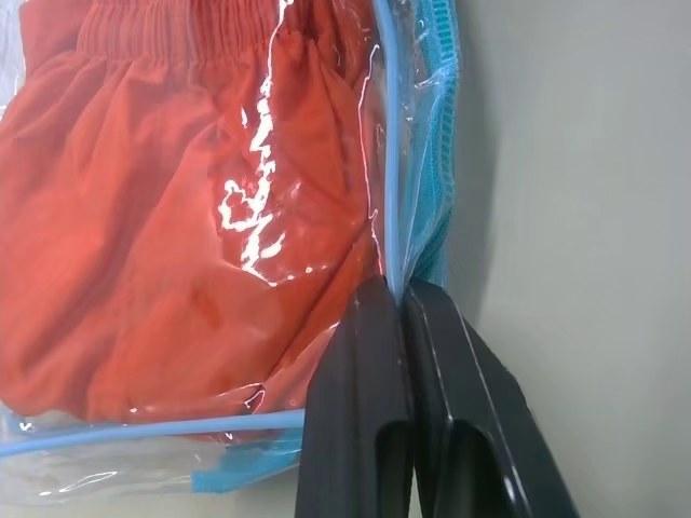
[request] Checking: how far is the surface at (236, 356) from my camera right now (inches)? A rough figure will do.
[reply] 4 inches.
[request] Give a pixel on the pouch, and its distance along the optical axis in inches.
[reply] (428, 163), 4 inches
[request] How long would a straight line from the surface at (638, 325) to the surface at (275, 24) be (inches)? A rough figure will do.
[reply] 5 inches.
